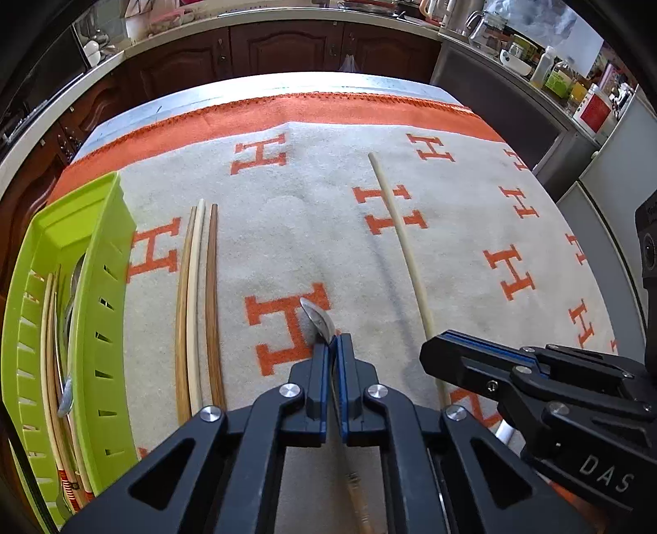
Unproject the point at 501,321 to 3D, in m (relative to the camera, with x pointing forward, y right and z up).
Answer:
(0.144, 0.122, -0.030)

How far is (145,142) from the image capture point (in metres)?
0.20

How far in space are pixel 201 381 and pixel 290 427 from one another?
0.07 metres

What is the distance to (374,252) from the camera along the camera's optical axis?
157 mm

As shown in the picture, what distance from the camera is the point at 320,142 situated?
0.20 m

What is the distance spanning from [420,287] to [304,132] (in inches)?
6.76

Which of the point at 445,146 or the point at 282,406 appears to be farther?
the point at 445,146

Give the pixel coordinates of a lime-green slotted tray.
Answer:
(95,316)

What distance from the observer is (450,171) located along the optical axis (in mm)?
209

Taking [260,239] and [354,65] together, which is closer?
[260,239]

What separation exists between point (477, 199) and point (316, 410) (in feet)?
0.72

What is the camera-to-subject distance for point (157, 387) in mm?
106

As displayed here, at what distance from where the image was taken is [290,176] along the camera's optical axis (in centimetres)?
18.0

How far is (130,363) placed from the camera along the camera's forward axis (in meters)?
0.11

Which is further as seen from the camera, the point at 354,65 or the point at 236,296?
the point at 354,65

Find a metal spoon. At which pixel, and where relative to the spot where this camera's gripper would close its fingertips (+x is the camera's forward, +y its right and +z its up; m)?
(318, 318), offset (-0.006, -0.004, 0.015)

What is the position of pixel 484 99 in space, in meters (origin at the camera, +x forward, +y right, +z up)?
(0.509, 0.481, 0.549)

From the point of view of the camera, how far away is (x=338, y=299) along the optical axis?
0.14 m

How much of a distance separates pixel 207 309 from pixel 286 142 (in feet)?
0.51
